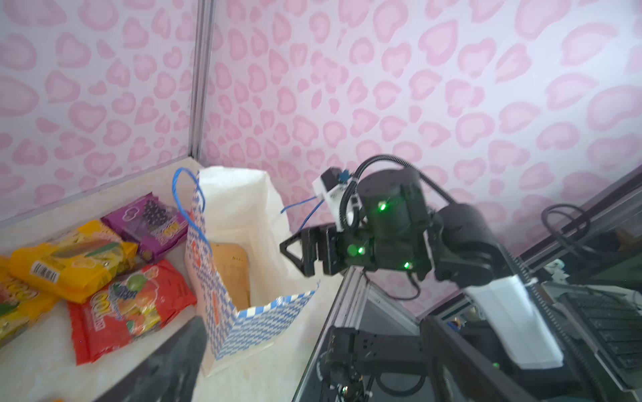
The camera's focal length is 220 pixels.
**Question:** distance between the yellow packet at (72, 265) and the purple snack at (150, 223)? Answer in a sentence.
**Answer:** It comes to 0.155 meters.

**Question:** Let's figure out how wide the purple snack is. Tell me briefly.
**Answer:** Around 0.146 meters, I'd say.

**Question:** I'm trying to tell which is farther from the camera, the purple snack or the yellow packet at (72, 265). Answer in a sentence.
**Answer:** That's the purple snack.

